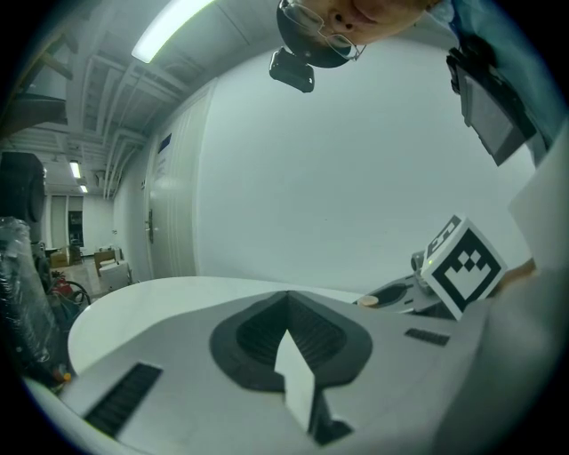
[request] Determine the distance from the point at <223, 180> to the point at <277, 178>.
a) 57 millimetres
b) 88 millimetres
c) 206 millimetres
d) 135 millimetres
[reply] c
[request] Is the point at <200, 145> more than 300 millimetres from where the picture was taken?
a) No
b) Yes
[reply] b
[request] What is the depth value of the point at <361, 279>?
a) 1260 millimetres
b) 661 millimetres
c) 347 millimetres
[reply] c
[request] Estimate how far the point at <361, 217> lies from the point at <200, 145> in the physical scene.
a) 5290 millimetres
b) 1319 millimetres
c) 2641 millimetres
d) 659 millimetres
[reply] d
[request] Please tell me the depth of the point at <223, 180> as seen from the camera.
a) 438 millimetres
b) 892 millimetres
[reply] a
[request] How far are the point at <279, 257> and the point at <403, 193> from each other?
a) 844 millimetres
b) 193 millimetres
c) 1762 millimetres
d) 404 millimetres
[reply] d
[request] Depth estimate for the point at <403, 193>, please.
a) 288 millimetres
b) 550 millimetres
c) 151 millimetres
[reply] a
[request] What's the distance to the point at <279, 257> from the camera position?
a) 281 millimetres
b) 414 millimetres
[reply] b
